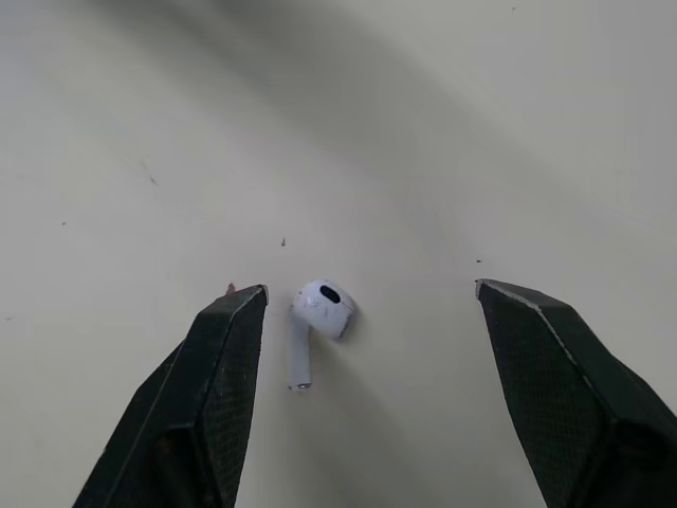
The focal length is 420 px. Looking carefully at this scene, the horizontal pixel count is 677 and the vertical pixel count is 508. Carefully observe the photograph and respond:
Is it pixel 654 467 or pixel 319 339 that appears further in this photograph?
pixel 319 339

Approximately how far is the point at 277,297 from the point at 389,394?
0.145 feet

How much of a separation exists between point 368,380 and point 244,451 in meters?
0.05

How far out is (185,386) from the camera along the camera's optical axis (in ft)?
0.20

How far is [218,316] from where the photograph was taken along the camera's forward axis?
75 mm

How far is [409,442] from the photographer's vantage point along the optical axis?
0.12m

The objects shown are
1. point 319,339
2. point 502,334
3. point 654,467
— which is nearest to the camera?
point 654,467

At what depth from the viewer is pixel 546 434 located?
2.79 inches

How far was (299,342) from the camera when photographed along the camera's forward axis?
0.403ft

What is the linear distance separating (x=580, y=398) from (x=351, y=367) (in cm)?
7.1

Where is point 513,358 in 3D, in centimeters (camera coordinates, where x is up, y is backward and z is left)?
(-2.1, -8.4, -3.6)

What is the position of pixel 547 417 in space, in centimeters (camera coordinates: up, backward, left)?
(-2.8, -7.1, -3.6)

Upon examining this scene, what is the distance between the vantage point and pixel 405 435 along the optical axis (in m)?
0.12

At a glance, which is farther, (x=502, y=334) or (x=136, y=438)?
(x=502, y=334)

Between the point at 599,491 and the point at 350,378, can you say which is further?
the point at 350,378

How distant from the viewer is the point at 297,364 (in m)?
0.12

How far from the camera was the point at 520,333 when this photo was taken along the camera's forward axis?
0.08 metres

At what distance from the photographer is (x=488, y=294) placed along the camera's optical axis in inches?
3.91

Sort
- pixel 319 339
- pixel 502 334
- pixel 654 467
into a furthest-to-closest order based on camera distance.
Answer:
pixel 319 339 → pixel 502 334 → pixel 654 467

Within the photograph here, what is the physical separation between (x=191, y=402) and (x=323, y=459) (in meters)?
0.07

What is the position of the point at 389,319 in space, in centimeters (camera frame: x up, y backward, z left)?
(-2.0, -12.8, -1.5)

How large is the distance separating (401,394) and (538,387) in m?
0.05

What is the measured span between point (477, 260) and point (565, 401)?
69mm
